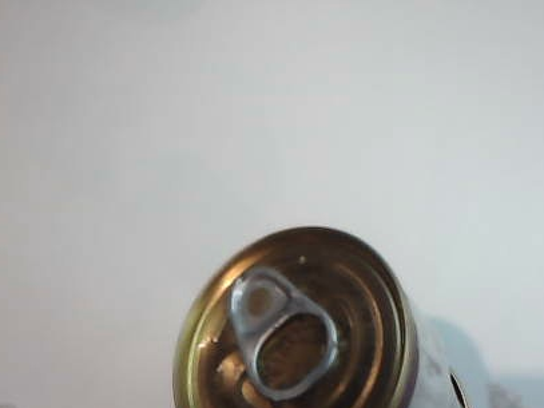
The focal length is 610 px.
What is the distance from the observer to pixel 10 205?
0.447 metres

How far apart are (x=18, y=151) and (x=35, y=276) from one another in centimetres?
11.7

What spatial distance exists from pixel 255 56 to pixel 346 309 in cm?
34.2

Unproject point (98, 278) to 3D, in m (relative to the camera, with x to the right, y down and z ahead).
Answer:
(-0.107, 0.046, 0.386)

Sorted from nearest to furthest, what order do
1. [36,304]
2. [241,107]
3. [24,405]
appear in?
[24,405] → [36,304] → [241,107]

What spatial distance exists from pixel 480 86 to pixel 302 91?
11.6cm

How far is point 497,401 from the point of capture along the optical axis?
0.273 meters

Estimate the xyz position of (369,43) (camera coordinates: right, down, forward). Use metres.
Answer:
(0.067, -0.110, 0.411)

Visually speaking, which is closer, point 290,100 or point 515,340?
point 515,340

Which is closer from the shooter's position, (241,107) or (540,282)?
(540,282)

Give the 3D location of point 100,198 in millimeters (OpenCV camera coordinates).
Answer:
(-115, -4, 421)

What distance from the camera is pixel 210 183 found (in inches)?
15.55

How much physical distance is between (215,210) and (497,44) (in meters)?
0.206

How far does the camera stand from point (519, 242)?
0.306 meters

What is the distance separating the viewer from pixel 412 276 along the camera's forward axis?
0.317m

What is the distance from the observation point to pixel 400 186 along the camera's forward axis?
13.62 inches

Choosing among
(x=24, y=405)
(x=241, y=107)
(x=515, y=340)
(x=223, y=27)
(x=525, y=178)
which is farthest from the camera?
(x=223, y=27)

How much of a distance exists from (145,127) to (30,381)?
181 mm

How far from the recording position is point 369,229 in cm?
33.9

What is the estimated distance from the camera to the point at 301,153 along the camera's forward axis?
38.3 centimetres

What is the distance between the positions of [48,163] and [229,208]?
0.158 meters

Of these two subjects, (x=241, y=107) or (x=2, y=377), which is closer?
(x=2, y=377)

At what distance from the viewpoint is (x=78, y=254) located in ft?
1.318
